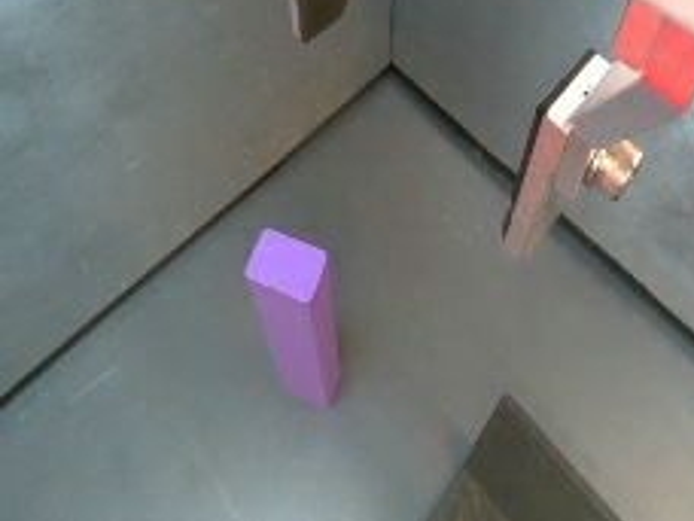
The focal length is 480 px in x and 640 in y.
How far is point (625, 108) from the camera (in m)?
0.090
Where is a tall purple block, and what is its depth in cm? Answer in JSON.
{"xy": [290, 281], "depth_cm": 20.7}
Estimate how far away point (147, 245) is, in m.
0.315
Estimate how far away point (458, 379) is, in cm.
29.2
